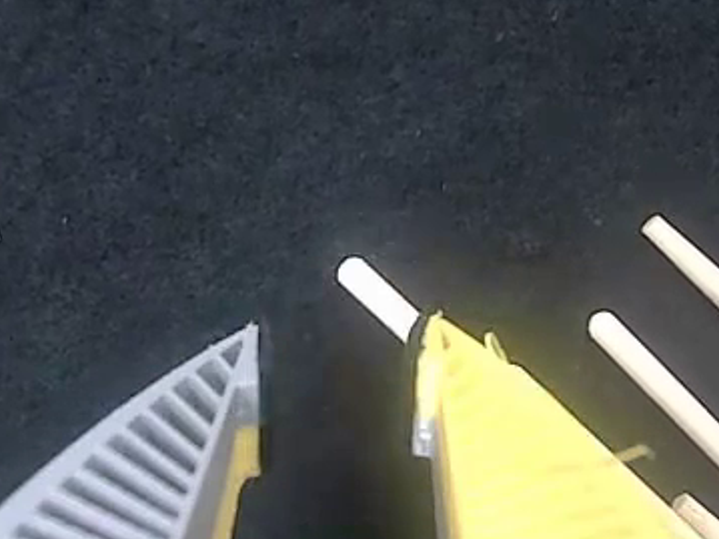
Estimate depth: the point at <547, 421>.
A. 11.3 centimeters
B. 18.0 centimeters
C. 28.7 centimeters
Answer:
A
What depth does the camera see the point at <399, 89> at?
A. 67.8 centimeters
B. 17.5 centimeters
C. 34.5 centimeters
Answer:
B
Along the viewing direction, how far away is the point at <287, 105>?
A. 2.7 centimeters
B. 5.0 centimeters
C. 9.2 centimeters
D. 17.1 centimeters
Answer:
D
How far does the point at <117, 189> lie from the point of view of this shot?
A. 6.0 centimeters
B. 27.3 centimeters
C. 9.9 centimeters
D. 16.4 centimeters
Answer:
D
Estimate how far the point at <571, 247> lies from the point at <57, 199> in the physical scene.
A. 42.6 centimeters
B. 20.2 centimeters
C. 9.6 centimeters
Answer:
C
How far back from the lens is the point at <15, 47>?
A. 28.3 centimeters
B. 16.5 centimeters
Answer:
B
Tell me the distance from the camera to the point at <57, 199>.
A. 25.6 centimeters
B. 16.3 centimeters
C. 10.3 centimeters
D. 40.2 centimeters
Answer:
B
